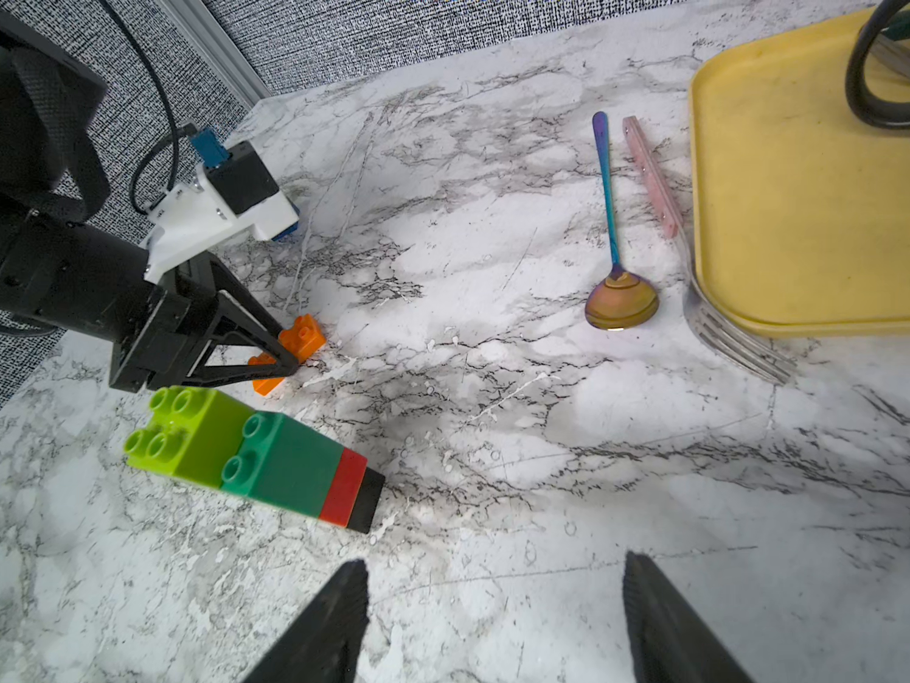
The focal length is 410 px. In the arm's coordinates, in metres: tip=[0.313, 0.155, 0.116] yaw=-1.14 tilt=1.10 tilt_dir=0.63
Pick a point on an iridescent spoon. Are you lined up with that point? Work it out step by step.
Iridescent spoon: at (621, 302)
Spot straight below the gripper: (583, 620)
Error right in the image: about 0.042 m
Error up in the image: about 0.138 m
Image right, in the arm's axes = (cos(yaw), sin(yaw)) = (cos(-1.14), sin(-1.14)) = (0.418, -0.909)
Image up, in the arm's axes = (-sin(yaw), cos(yaw)) = (0.909, 0.418)
Move = error right * image right + error up * image up = 0.042 * (0.418, -0.909) + 0.138 * (0.909, 0.418) = (0.143, 0.020) m
New position = tip + move = (0.313, 0.155) + (0.143, 0.020) = (0.456, 0.175) m
Distance to move = sqrt(0.143^2 + 0.020^2) = 0.144 m
Lined up (within 0.02 m)? 0.144 >= 0.02, so no
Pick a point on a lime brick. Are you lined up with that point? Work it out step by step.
Lime brick: at (191, 437)
Spot straight below the gripper: (583, 620)
Error right in the image: about -0.117 m
Error up in the image: about 0.048 m
Image right, in the arm's axes = (cos(yaw), sin(yaw)) = (cos(-1.14), sin(-1.14)) = (0.418, -0.909)
Image up, in the arm's axes = (-sin(yaw), cos(yaw)) = (0.909, 0.418)
Move = error right * image right + error up * image up = -0.117 * (0.418, -0.909) + 0.048 * (0.909, 0.418) = (-0.005, 0.126) m
New position = tip + move = (0.313, 0.155) + (-0.005, 0.126) = (0.308, 0.281) m
Distance to move = sqrt((-0.005)^2 + 0.126^2) = 0.126 m
Lined up (within 0.02 m)? 0.126 >= 0.02, so no
